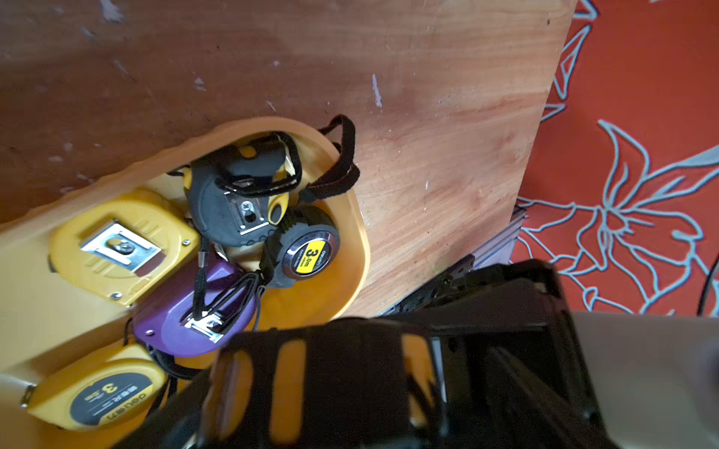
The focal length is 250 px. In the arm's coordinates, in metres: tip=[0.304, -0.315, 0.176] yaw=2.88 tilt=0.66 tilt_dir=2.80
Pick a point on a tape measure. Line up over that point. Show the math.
Tape measure: at (303, 247)
Spot straight below the gripper: (259, 227)
Error right in the image ≈ 0.027 m
Error up in the image ≈ -0.025 m
Image right, in the arm's axes = (cos(yaw), sin(yaw)) = (cos(2.88), sin(2.88)) = (-0.966, 0.259)
Image up, in the arm's axes = (-sin(yaw), cos(yaw)) = (-0.259, -0.966)
Move = error right · image right + error up · image up = 0.027 · (-0.966, 0.259) + (-0.025) · (-0.259, -0.966) = (-0.020, 0.031) m
Target = tip + move = (0.304, -0.315) + (-0.020, 0.031) = (0.284, -0.284) m
Distance to move = √((-0.020)² + 0.031²) = 0.037 m
Lined up before moving (within 0.02 m)? 0.037 ≥ 0.02, so no
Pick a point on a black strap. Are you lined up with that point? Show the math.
Black strap: at (340, 176)
Spot straight below the gripper: (259, 227)
Error right in the image ≈ 0.049 m
Error up in the image ≈ 0.033 m
Image right, in the arm's axes = (cos(yaw), sin(yaw)) = (cos(2.88), sin(2.88)) = (-0.966, 0.259)
Image up, in the arm's axes = (-sin(yaw), cos(yaw)) = (-0.259, -0.966)
Move = error right · image right + error up · image up = 0.049 · (-0.966, 0.259) + 0.033 · (-0.259, -0.966) = (-0.056, -0.019) m
Target = tip + move = (0.304, -0.315) + (-0.056, -0.019) = (0.248, -0.334) m
Distance to move = √((-0.056)² + (-0.019)²) = 0.059 m
Lined up (within 0.02 m)? 0.059 ≥ 0.02, so no
